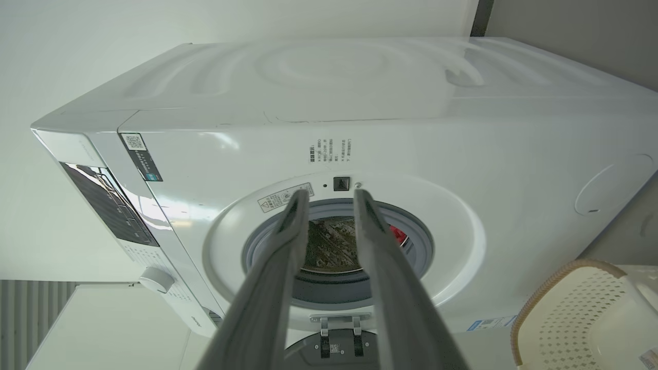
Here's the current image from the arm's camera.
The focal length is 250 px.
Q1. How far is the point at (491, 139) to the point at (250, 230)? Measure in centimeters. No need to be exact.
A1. 35 cm

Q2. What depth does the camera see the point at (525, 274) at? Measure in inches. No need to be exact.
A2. 19 in

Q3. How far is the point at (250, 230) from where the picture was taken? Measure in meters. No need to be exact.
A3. 0.39 m

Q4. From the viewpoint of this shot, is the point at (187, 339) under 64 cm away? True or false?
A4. false

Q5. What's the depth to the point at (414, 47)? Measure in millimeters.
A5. 594 mm

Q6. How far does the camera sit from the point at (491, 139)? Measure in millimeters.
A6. 286 mm

